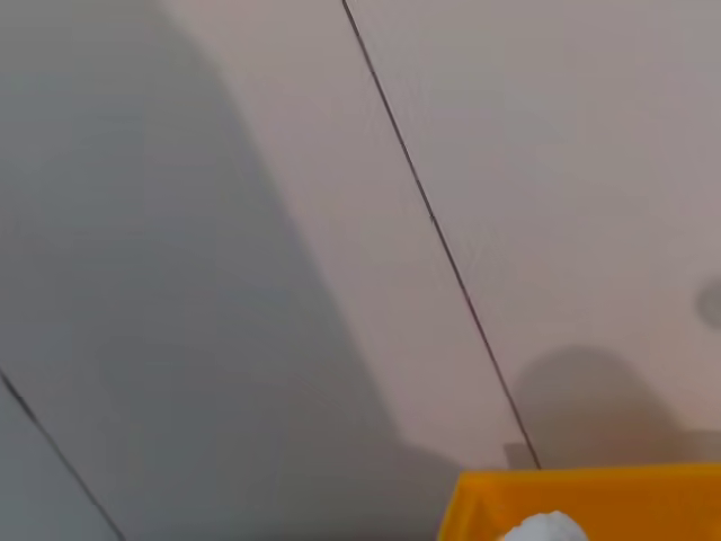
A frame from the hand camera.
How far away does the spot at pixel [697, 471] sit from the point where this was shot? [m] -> It's roughly 0.308 m from the lens.
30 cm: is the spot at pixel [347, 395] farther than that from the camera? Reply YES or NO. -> YES
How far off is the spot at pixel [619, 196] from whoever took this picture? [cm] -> It's roughly 33.2 cm from the lens.
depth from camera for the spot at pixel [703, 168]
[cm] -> 31.4 cm from the camera.
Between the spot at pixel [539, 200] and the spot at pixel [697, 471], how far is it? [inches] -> It's about 5.7 in.
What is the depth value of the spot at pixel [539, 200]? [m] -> About 0.346 m from the camera.
